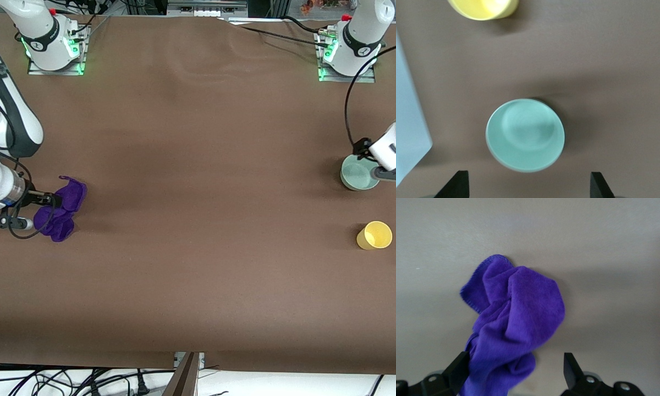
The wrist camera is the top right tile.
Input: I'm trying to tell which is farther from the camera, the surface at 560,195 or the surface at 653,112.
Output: the surface at 560,195
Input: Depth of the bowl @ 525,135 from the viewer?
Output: 36 cm
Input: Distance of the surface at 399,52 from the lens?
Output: 34 cm
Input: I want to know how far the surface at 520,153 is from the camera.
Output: 36 cm
